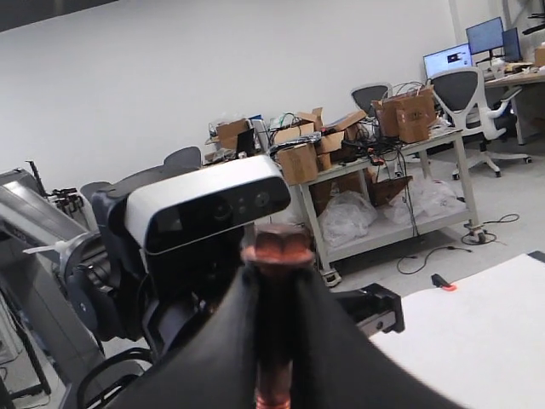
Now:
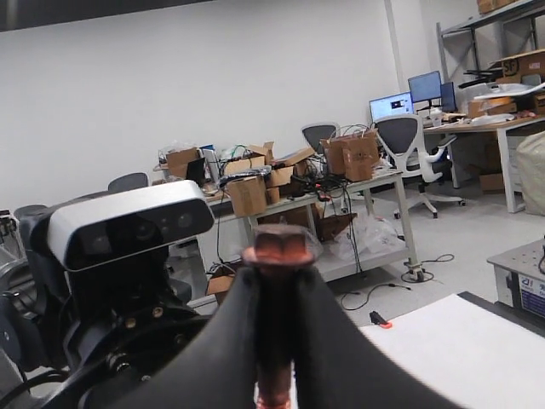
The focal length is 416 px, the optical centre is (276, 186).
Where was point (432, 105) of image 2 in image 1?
[493, 55]
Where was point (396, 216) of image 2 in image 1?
[455, 176]
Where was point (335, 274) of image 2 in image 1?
[390, 239]
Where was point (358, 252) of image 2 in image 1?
[414, 216]
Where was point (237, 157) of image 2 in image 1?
[286, 125]
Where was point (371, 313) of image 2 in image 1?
[433, 276]
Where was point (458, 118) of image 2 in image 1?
[523, 68]
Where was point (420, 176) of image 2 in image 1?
[481, 134]
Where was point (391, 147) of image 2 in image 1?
[448, 105]
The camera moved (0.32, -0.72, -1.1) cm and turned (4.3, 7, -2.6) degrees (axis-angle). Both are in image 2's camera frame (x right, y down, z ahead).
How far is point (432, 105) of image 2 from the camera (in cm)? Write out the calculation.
Match in image 1: (493, 55)
Lens distortion: small
Corrected for the turn = (493, 55) rotated by (-4.3, -7, 2.6) degrees = (433, 103)
Disparity in y = 103 - 105 = -2 px, too small to triangulate
Depth by eye ~ 449.0 cm
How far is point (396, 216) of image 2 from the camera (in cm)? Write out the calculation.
Match in image 1: (455, 176)
Lens distortion: small
Corrected for the turn = (455, 176) rotated by (-4.3, -7, 2.6) degrees = (397, 214)
Disparity in y = 214 - 216 = -2 px, too small to triangulate
Depth by eye ~ 359.8 cm
